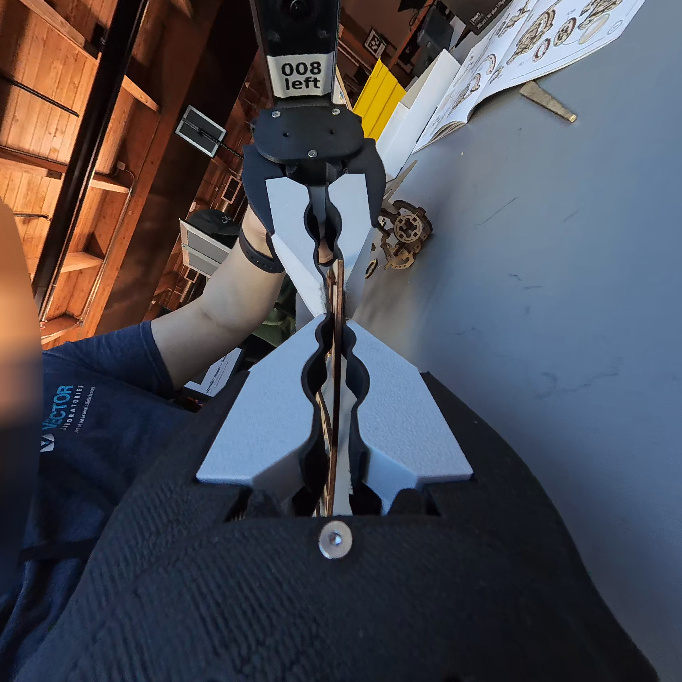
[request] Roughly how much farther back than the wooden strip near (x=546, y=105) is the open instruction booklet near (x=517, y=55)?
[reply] approximately 5.0 cm
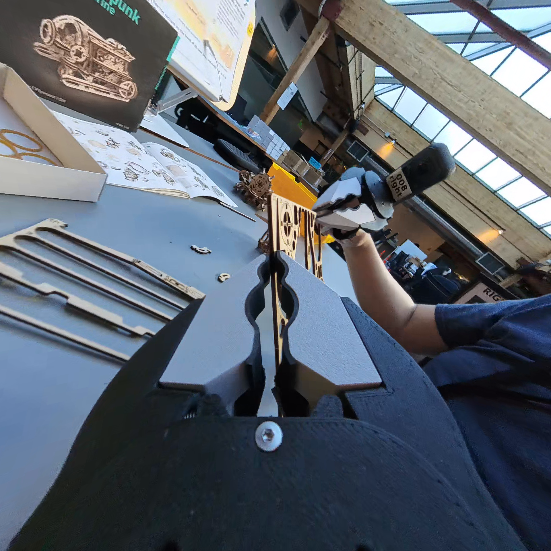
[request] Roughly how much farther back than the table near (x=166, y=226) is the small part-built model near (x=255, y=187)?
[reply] approximately 29.8 cm
